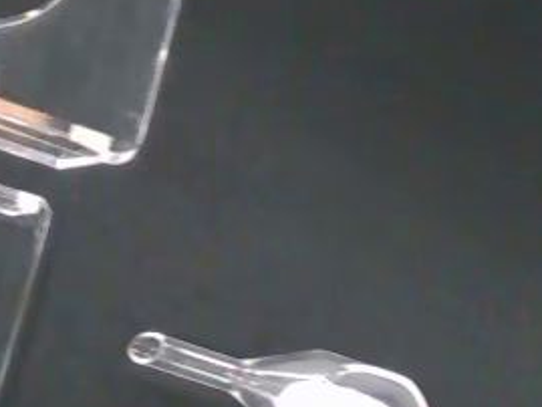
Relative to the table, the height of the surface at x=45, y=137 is 18.1 cm.
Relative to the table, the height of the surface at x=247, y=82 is 0.0 cm.
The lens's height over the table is 37.6 cm.
